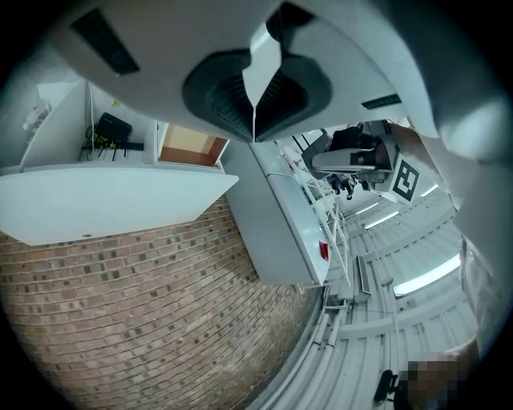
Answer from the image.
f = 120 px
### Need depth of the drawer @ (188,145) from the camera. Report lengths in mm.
The distance from the camera to the drawer @ (188,145) is 549 mm.

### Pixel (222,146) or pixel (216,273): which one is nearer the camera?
Of pixel (222,146) and pixel (216,273), the lower depth value goes to pixel (222,146).

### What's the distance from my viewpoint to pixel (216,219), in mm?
Pixel (216,219) lies at roughly 1098 mm from the camera.

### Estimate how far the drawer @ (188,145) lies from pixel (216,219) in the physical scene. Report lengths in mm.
The vector from pixel (216,219) to the drawer @ (188,145) has a length of 717 mm.

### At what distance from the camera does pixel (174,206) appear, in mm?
The distance from the camera to pixel (174,206) is 559 mm.

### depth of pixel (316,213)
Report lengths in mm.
Pixel (316,213) sits 1193 mm from the camera.

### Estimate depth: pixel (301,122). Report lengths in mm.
Along the camera's viewing axis, pixel (301,122) is 63 mm out.

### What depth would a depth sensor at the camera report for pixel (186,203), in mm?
Pixel (186,203) is at a depth of 597 mm.

